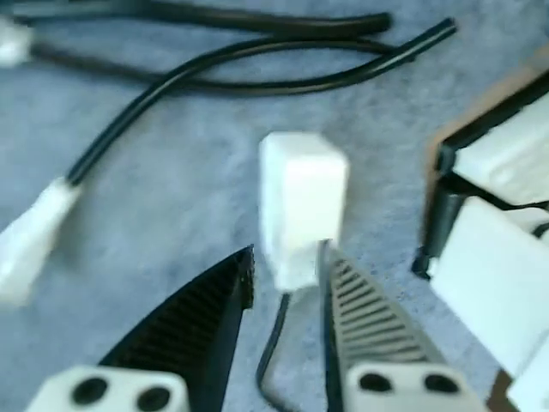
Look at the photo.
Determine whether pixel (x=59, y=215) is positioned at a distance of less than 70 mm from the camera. No.
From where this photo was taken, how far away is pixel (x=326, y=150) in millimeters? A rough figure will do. 134 mm.
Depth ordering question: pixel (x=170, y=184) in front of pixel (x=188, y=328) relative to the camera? No.
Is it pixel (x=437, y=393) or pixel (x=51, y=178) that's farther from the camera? Pixel (x=51, y=178).
